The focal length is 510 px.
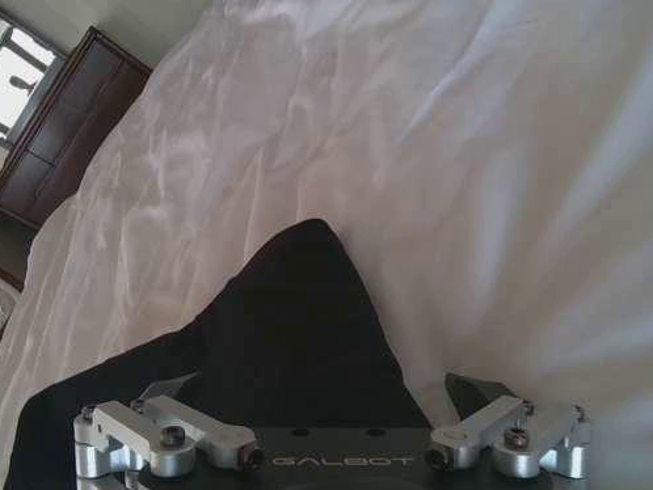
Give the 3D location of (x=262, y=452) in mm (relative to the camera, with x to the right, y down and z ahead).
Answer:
(-16, 51, 124)

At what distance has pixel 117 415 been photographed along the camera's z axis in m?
0.14

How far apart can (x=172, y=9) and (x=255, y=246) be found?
3.29 metres

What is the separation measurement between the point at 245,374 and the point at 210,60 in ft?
2.59

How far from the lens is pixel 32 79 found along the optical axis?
302.0 cm

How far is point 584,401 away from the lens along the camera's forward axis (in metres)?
0.17

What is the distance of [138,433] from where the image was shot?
127 millimetres

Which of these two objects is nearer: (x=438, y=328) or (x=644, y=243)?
(x=644, y=243)

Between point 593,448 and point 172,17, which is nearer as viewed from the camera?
point 593,448

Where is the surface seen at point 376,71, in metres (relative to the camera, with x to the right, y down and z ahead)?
(0.036, -0.124, 0.375)

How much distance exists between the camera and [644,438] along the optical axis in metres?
0.15

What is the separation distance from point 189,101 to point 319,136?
18.66 inches

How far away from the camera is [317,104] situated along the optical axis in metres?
0.44

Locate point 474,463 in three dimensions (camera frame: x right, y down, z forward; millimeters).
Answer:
(36, 54, 125)

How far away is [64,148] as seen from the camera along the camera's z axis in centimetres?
281.6

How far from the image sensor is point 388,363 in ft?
0.73

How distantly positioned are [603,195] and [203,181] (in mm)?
433

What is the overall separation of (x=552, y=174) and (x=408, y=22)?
0.659ft

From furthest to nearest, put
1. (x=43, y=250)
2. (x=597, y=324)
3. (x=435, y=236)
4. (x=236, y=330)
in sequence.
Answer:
(x=43, y=250)
(x=236, y=330)
(x=435, y=236)
(x=597, y=324)

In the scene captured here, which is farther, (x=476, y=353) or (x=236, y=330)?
(x=236, y=330)

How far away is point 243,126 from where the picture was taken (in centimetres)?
55.6

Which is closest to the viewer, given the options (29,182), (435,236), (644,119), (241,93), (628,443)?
(628,443)

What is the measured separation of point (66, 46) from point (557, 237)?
11.508 ft
